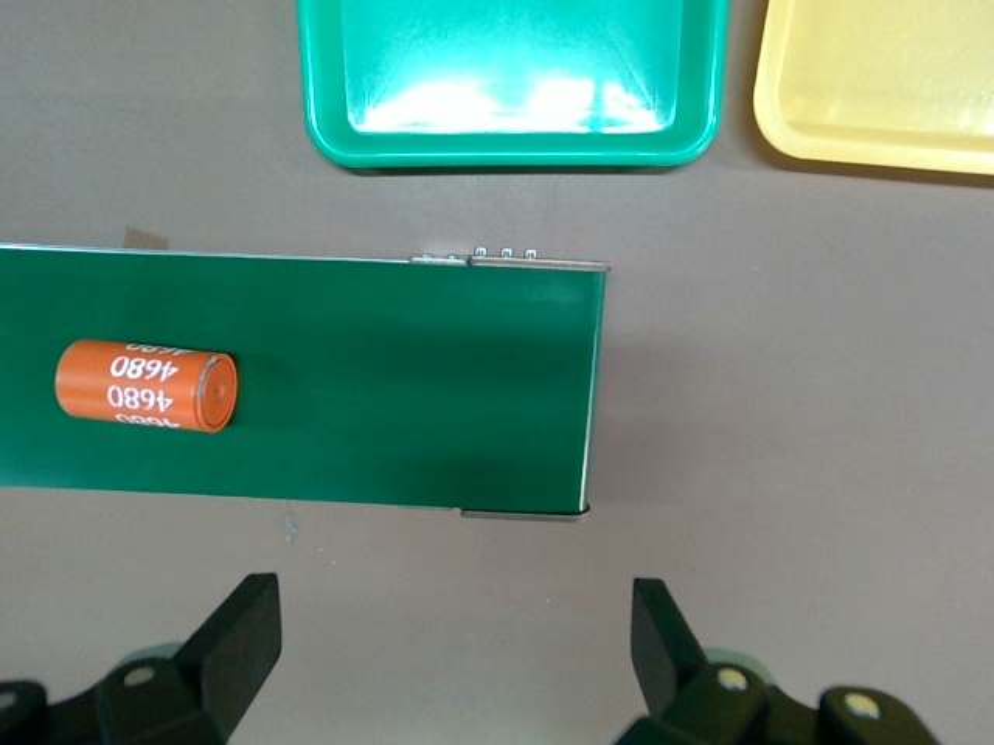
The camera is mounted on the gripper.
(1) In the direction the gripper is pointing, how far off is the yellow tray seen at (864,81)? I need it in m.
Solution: 0.234 m
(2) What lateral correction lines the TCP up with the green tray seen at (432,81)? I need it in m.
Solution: 0.030 m left
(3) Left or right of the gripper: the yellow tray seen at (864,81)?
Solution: right
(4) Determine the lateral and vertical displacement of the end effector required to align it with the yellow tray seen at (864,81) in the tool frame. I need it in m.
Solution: 0.241 m right, 0.218 m up
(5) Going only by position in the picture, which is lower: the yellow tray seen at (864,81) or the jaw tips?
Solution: the jaw tips
